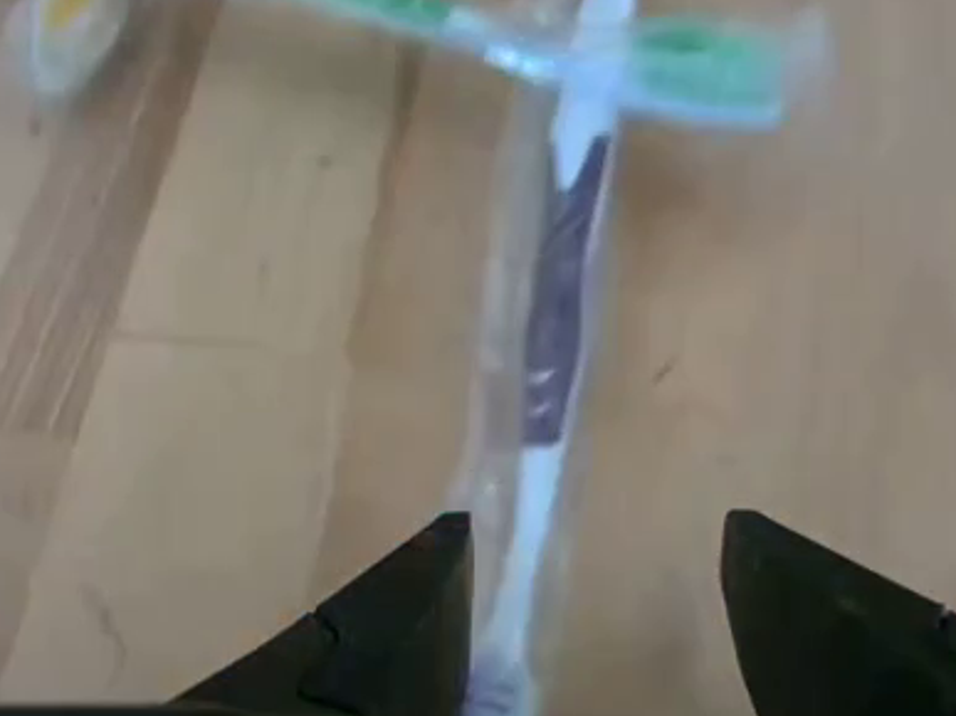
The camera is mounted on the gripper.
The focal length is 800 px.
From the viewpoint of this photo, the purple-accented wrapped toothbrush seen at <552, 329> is 14.3 cm away.
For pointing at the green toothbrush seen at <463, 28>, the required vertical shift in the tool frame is up.
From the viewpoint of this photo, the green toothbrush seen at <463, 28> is 15.0 cm away.
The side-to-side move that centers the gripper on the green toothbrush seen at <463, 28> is 2.2 cm left.
